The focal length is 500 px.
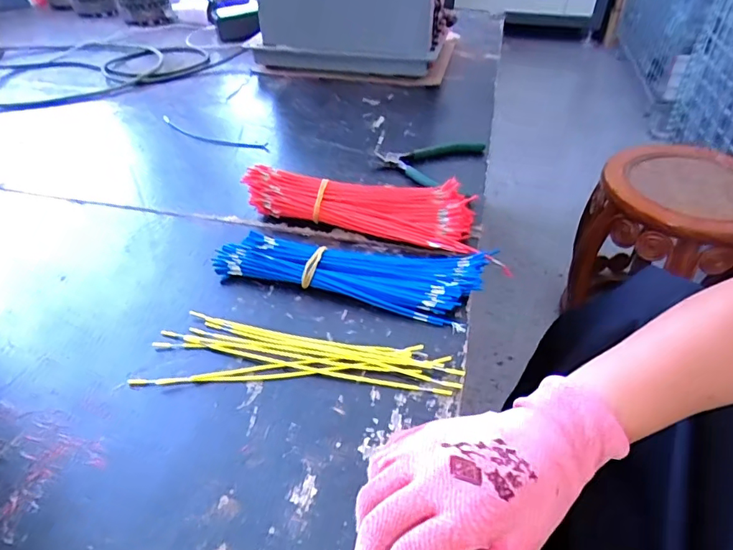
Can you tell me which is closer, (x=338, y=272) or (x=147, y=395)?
(x=147, y=395)

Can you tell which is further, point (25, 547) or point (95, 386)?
point (95, 386)

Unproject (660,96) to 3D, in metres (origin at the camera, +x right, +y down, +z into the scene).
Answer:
(1.005, -0.611, 1.697)

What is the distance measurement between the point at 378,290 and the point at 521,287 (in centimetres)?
86.4

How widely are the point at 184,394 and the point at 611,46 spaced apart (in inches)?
102.77

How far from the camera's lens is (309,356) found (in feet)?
1.350

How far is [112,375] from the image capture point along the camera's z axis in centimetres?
40.7

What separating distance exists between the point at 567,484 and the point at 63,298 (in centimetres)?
45.9

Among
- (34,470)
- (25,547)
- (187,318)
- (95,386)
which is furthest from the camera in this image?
(187,318)

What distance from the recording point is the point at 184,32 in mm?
1107

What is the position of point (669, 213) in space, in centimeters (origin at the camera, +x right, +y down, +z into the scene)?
(52.5, -10.6, 86.0)

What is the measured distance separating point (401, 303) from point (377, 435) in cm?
13.0

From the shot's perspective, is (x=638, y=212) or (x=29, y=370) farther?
(x=638, y=212)

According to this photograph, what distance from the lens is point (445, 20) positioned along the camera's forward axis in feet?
2.771

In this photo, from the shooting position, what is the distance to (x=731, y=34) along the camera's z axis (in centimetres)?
116.3

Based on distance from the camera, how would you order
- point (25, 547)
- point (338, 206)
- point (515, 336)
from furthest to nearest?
point (515, 336) > point (338, 206) > point (25, 547)

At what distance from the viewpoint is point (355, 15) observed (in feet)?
3.753

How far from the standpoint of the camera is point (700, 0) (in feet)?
5.112

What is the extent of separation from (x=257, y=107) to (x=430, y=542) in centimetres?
73.1

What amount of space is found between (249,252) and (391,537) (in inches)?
12.74

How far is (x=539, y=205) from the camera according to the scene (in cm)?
167.8

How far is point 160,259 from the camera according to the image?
51.4 cm

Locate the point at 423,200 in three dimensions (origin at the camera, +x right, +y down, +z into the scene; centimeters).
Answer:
(6.1, -8.1, 53.5)
